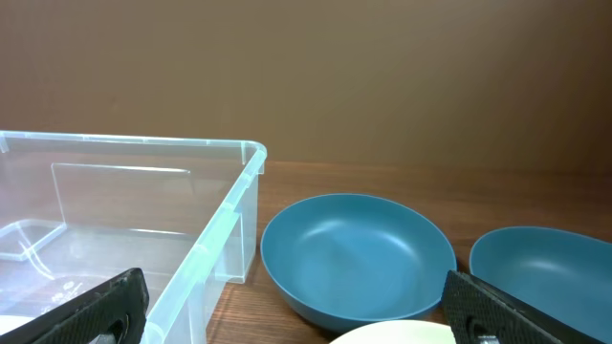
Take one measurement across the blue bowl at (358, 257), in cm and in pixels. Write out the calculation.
Physical size ~ 19.3 cm
Edge pixels: (270, 276), (447, 240)
Size in the image = sqrt((447 - 270)**2 + (276 - 240)**2) = 181 px
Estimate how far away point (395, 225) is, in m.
0.394
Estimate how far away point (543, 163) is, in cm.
59.9
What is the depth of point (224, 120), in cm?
61.2
